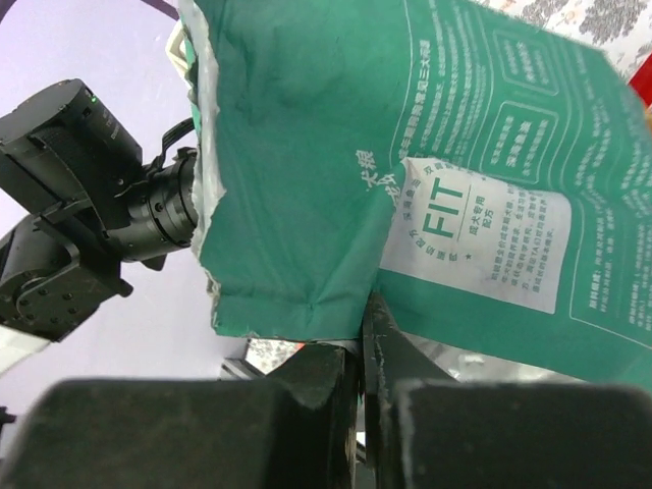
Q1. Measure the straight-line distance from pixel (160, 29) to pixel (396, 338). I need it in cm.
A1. 84.4

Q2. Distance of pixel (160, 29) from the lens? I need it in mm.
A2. 785

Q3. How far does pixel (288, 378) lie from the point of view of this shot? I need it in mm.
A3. 79

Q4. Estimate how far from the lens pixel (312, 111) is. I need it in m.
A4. 0.146

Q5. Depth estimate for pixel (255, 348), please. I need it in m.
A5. 0.806

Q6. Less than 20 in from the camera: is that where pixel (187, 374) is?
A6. No.

